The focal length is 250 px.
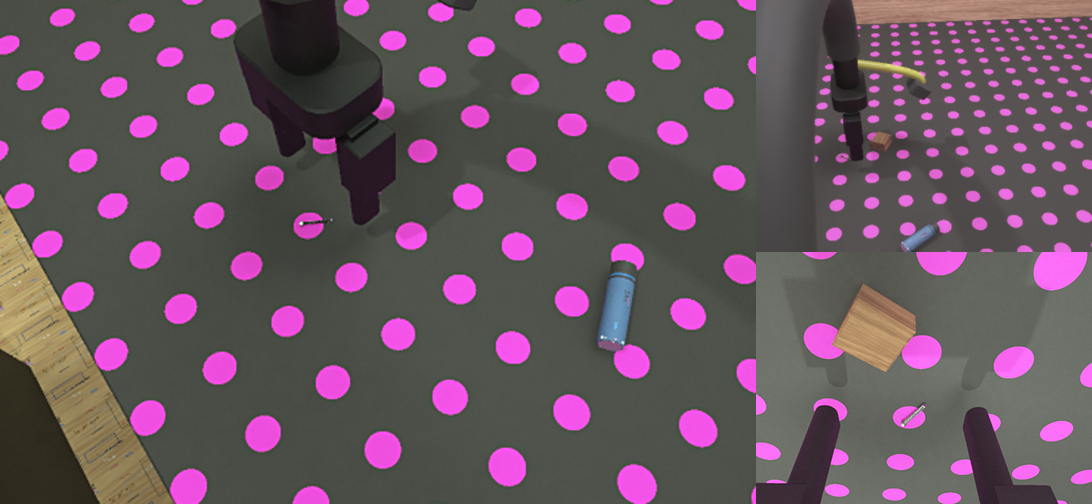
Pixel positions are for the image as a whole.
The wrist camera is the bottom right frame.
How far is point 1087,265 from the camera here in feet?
0.426

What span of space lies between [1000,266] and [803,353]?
0.121 m

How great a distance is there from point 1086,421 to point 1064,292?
11.3 cm

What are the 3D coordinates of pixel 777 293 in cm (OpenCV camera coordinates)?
(-7.7, -4.5, 12.8)

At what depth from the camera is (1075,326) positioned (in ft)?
0.494

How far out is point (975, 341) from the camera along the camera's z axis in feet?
0.502

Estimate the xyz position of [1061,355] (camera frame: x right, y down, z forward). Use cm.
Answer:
(8.4, -1.4, 16.3)

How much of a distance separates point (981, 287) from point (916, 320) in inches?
1.51

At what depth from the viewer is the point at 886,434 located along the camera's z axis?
0.663ft

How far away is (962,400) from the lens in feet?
0.599

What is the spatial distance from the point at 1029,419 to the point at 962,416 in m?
0.051

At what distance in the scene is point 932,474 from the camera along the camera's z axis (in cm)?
24.1

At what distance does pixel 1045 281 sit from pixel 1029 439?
129 millimetres

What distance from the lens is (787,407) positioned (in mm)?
180

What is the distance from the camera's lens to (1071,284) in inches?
5.33

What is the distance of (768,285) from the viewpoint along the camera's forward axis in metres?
0.126

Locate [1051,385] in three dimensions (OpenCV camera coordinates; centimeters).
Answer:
(8.5, 0.5, 17.8)
